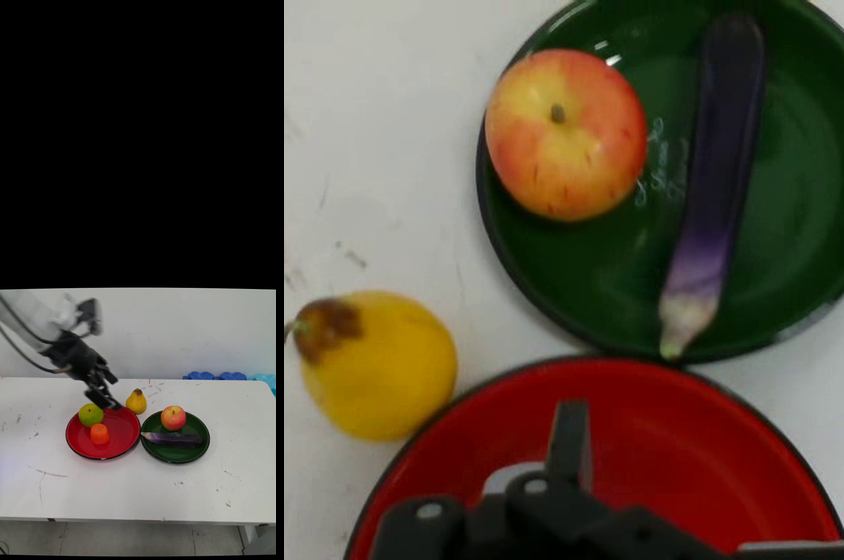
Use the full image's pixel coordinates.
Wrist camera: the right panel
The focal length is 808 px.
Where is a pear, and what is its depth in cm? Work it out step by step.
Position in the image: (379, 366)
Opposite edges: (321, 298), (427, 419)
Apparent size = √((427 - 321)² + (419 - 298)²) = 161 px
Actual size ≈ 7.8 cm
Depth = focal length × actual size / apparent size = 808 × 7.8 / 161 = 39.1 cm
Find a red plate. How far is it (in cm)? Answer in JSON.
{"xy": [674, 435], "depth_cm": 41.1}
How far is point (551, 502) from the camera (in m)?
0.13
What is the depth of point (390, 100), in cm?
49.4
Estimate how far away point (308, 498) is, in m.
0.44
